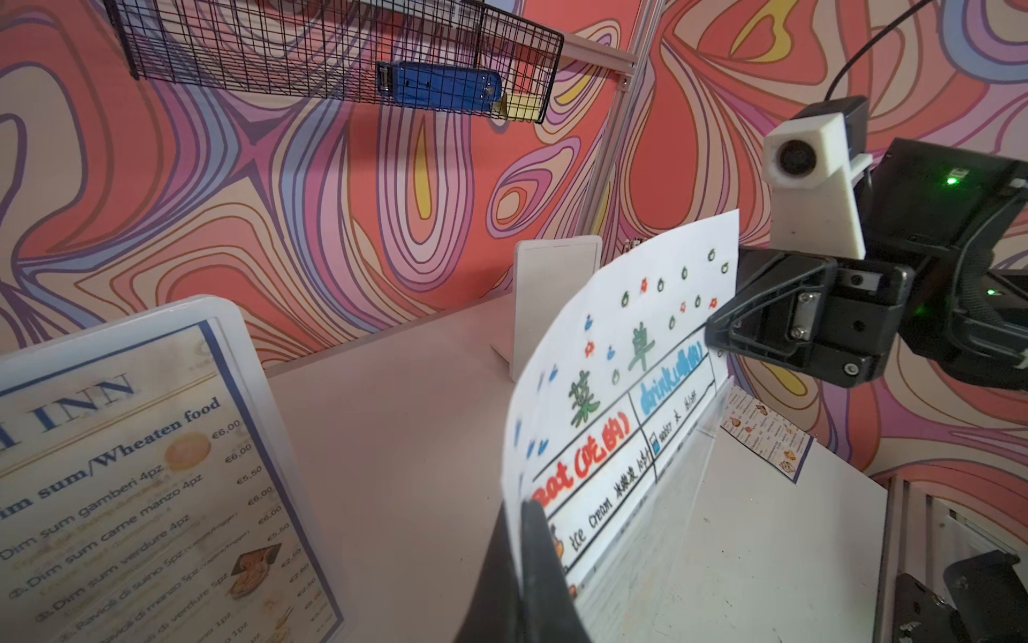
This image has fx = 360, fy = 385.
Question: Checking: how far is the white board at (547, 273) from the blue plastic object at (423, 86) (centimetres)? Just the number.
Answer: 30.0

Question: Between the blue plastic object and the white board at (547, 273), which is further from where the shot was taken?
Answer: white board

